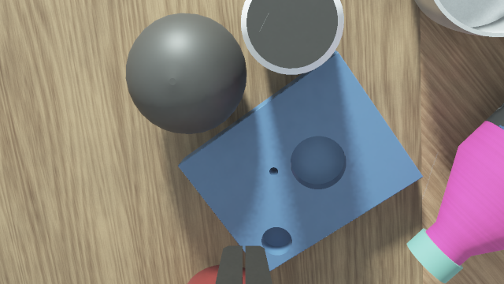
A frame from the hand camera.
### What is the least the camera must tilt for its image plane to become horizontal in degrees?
15 degrees

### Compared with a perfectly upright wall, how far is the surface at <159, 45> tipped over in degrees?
54 degrees

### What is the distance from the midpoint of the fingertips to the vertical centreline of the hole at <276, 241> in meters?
0.071 metres

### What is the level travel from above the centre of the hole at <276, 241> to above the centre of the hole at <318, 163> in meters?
0.058 metres

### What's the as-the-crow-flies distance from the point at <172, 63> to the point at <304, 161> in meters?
0.109 metres

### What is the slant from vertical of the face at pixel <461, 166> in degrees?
5 degrees

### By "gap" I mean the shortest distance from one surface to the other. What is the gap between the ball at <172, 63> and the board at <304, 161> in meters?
0.009 metres

